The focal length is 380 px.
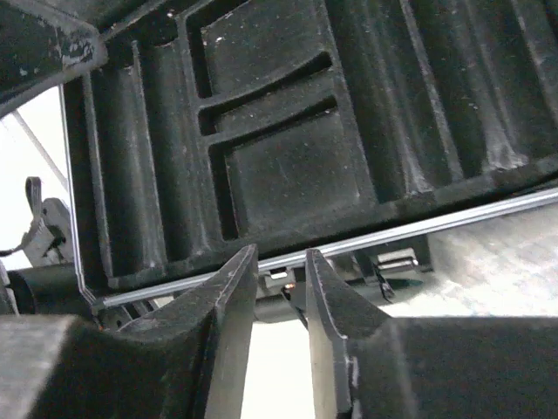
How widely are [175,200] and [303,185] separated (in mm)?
101

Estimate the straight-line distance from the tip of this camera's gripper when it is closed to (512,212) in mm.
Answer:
100

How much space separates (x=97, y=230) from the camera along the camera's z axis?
0.956 ft

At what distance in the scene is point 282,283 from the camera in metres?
0.208

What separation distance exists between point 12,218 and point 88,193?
0.612ft

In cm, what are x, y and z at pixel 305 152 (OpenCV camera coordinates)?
(1.8, -3.8, 25.2)

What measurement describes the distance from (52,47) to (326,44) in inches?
5.84

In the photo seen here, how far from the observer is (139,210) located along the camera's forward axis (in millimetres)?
302

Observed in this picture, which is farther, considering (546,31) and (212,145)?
(212,145)

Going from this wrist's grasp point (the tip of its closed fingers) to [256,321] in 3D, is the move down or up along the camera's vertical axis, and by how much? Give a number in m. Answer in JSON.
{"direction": "down", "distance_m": 0.059}

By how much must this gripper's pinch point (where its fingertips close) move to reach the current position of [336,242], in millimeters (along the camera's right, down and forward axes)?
(29, -1, 42)

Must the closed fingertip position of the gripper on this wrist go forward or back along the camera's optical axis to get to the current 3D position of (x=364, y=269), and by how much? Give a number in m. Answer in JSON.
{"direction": "forward", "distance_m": 0.041}

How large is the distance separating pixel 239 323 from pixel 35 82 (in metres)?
0.113

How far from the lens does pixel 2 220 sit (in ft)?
1.390

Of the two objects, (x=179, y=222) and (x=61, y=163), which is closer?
(x=179, y=222)

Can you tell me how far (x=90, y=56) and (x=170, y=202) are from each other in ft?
0.493

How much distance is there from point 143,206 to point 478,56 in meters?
0.251

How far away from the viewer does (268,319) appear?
0.830 ft

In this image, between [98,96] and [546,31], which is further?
[98,96]

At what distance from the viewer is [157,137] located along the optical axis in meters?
0.291

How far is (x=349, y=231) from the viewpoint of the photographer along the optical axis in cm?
19.8

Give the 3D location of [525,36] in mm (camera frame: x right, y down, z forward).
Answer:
(115, -81, 171)

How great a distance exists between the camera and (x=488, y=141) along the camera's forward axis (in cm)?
19.4

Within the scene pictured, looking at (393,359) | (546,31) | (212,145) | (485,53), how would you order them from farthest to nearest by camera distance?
(212,145)
(485,53)
(546,31)
(393,359)

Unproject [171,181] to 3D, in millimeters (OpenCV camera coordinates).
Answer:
(-81, -22, 290)

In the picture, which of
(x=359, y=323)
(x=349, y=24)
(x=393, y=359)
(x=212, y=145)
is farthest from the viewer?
(x=212, y=145)

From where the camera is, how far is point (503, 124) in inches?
7.48
